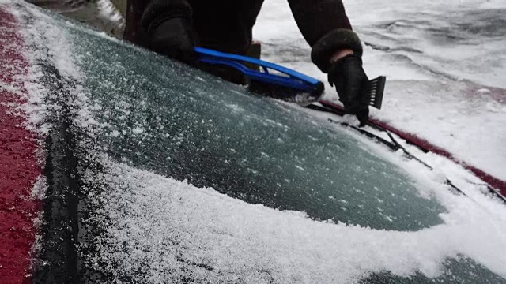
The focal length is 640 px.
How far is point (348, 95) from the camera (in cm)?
143.8
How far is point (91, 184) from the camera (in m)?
0.763
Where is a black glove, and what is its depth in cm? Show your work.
Pixel: (351, 86)
Edges: (341, 57), (364, 125)
Apparent size = sqrt((364 - 341)^2 + (125 - 57)^2) = 72 px
Actual size ≈ 16.1 cm
Depth = focal length * actual size / apparent size = 640 * 16.1 / 72 = 143.1 cm
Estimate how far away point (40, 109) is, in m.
0.822
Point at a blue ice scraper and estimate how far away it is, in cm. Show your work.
Pixel: (281, 79)
Edges: (198, 58), (380, 101)
Apparent size = sqrt((380 - 198)^2 + (101 - 58)^2) = 187 px
Actual size ≈ 41.4 cm
Depth = focal length * actual size / apparent size = 640 * 41.4 / 187 = 141.7 cm
